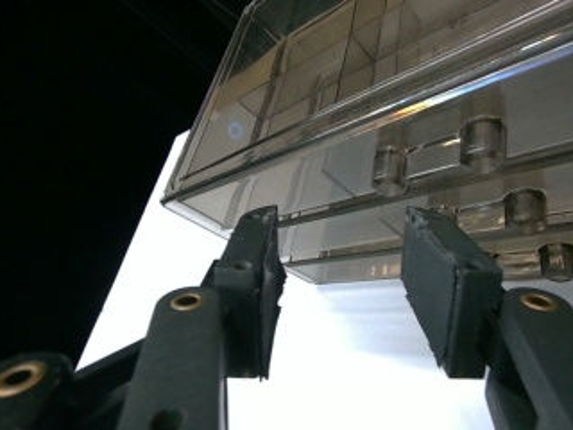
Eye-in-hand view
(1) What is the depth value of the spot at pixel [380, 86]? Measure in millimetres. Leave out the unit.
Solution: 99
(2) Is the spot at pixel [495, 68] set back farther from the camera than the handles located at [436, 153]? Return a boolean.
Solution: false
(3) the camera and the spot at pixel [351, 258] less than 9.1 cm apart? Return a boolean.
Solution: false
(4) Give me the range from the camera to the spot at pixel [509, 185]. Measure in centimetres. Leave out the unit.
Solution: 10.6
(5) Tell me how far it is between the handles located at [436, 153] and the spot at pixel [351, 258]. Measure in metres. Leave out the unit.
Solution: 0.083
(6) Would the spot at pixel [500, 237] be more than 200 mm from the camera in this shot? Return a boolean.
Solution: false
